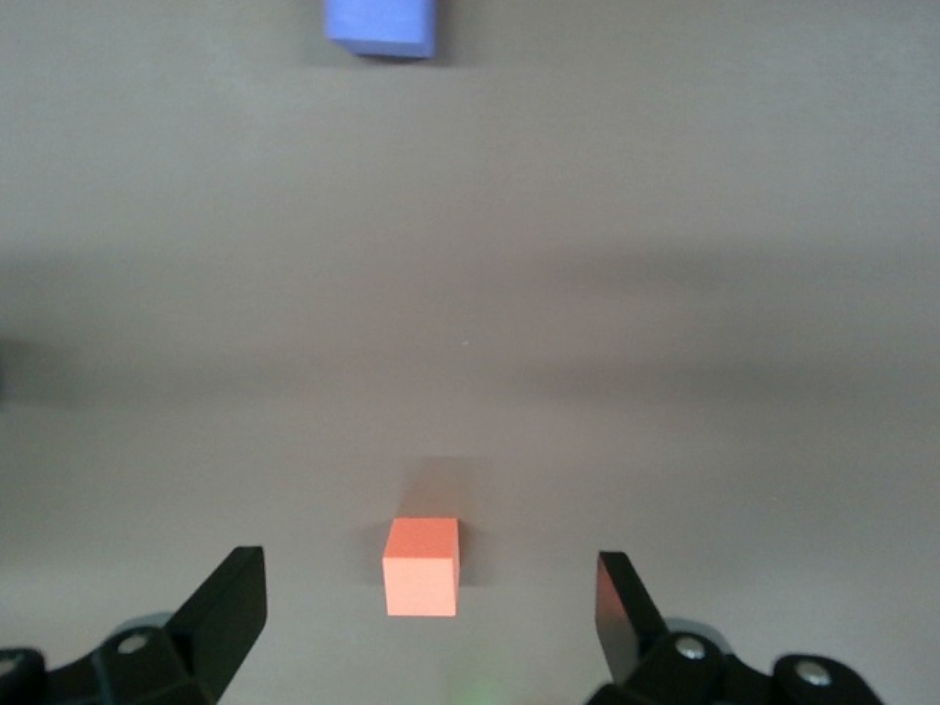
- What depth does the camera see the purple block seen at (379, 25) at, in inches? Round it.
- The camera is 14 inches from the purple block seen at (379, 25).
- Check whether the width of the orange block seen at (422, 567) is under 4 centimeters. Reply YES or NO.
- NO
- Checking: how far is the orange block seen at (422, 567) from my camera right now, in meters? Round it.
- Somewhere near 0.49 meters.
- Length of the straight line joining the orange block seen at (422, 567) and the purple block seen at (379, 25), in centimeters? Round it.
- roughly 41 centimeters
